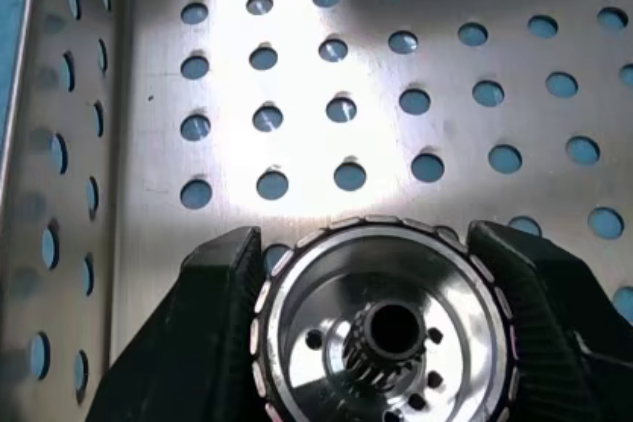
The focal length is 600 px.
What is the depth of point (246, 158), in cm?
12.5
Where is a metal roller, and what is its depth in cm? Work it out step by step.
Pixel: (386, 348)
Opposite edges: (254, 354), (512, 354)
Apparent size = 512 − 254 = 258 px
True size ≈ 3.4 cm
Depth = focal length × true size / apparent size = 600 × 3.4 / 258 = 7.9 cm
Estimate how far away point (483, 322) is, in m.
0.08
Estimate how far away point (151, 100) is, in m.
0.13
